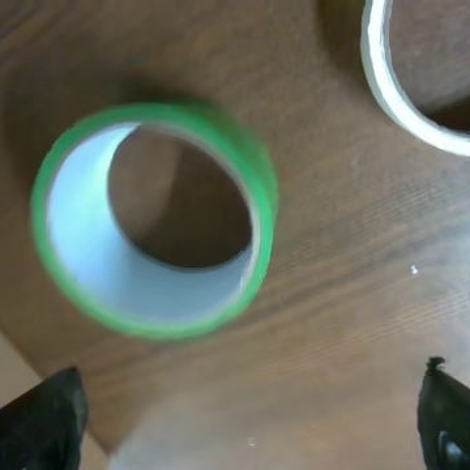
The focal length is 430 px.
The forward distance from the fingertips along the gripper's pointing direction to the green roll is 3.4 inches.
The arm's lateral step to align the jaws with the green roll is 1.6 inches left.
